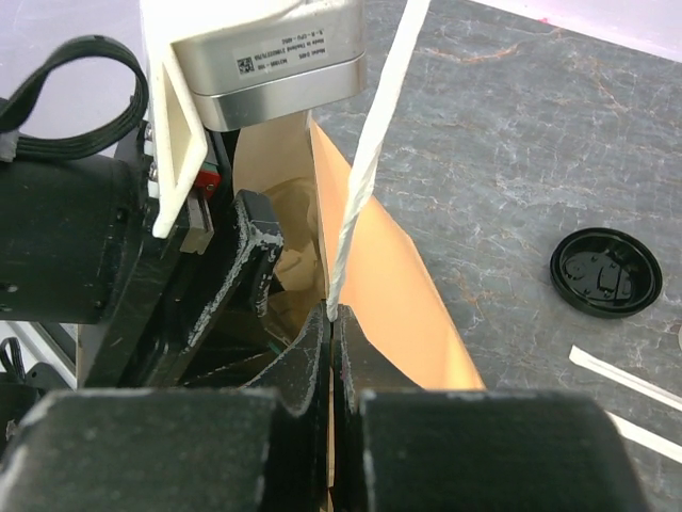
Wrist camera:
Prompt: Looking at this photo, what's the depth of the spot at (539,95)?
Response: About 519 mm.

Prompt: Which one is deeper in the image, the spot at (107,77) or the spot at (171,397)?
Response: The spot at (107,77) is more distant.

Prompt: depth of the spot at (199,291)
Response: 127 mm.

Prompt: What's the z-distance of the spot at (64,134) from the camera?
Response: The camera is 568 mm from the spot at (64,134).

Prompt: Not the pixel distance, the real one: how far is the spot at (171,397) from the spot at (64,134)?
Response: 671 mm

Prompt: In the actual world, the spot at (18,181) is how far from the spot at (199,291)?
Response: It's about 56 mm.

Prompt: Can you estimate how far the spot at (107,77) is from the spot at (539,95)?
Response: That's roughly 581 mm.

